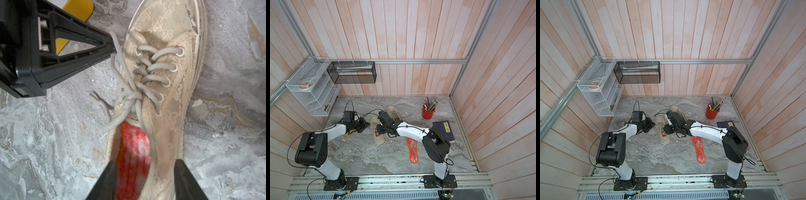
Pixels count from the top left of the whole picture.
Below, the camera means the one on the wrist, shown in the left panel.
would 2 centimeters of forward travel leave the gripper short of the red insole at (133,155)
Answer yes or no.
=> yes
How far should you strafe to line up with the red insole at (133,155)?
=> 1.3 centimeters left
